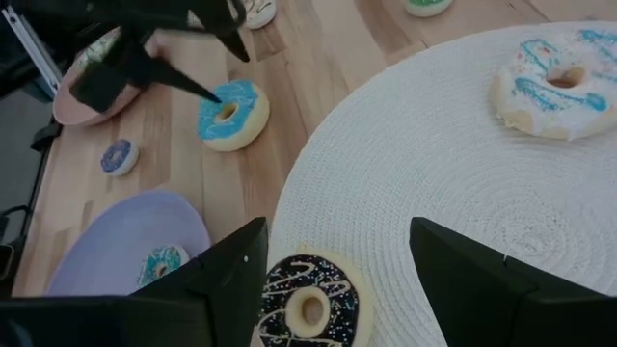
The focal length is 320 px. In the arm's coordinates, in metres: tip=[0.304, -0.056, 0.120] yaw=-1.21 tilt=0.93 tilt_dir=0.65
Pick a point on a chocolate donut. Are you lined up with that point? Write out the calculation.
Chocolate donut: pixel (308, 308)
Spot straight below the gripper: (391, 293)
Error right in the image ≈ -0.055 m
Error up in the image ≈ -0.010 m
Image right, in the arm's axes = (cos(yaw), sin(yaw)) = (cos(-1.21), sin(-1.21)) = (0.353, -0.936)
Image up, in the arm's axes = (-sin(yaw), cos(yaw)) = (0.936, 0.353)
Move = error right · image right + error up · image up = -0.055 · (0.353, -0.936) + (-0.010) · (0.936, 0.353) = (-0.029, 0.048) m
Goal = tip + move = (0.304, -0.056) + (-0.029, 0.048) = (0.275, -0.008) m
Distance to move = √((-0.029)² + 0.048²) = 0.056 m
Lined up (within 0.02 m)? 0.056 ≥ 0.02, so no
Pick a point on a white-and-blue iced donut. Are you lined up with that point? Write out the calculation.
White-and-blue iced donut: pixel (557, 82)
Spot straight below the gripper: (391, 293)
Error right in the image ≈ 0.134 m
Error up in the image ≈ 0.131 m
Image right, in the arm's axes = (cos(yaw), sin(yaw)) = (cos(-1.21), sin(-1.21)) = (0.353, -0.936)
Image up, in the arm's axes = (-sin(yaw), cos(yaw)) = (0.936, 0.353)
Move = error right · image right + error up · image up = 0.134 · (0.353, -0.936) + 0.131 · (0.936, 0.353) = (0.170, -0.079) m
Goal = tip + move = (0.304, -0.056) + (0.170, -0.079) = (0.474, -0.135) m
Distance to move = √(0.170² + (-0.079)²) = 0.187 m
Lined up (within 0.02 m)? 0.187 ≥ 0.02, so no
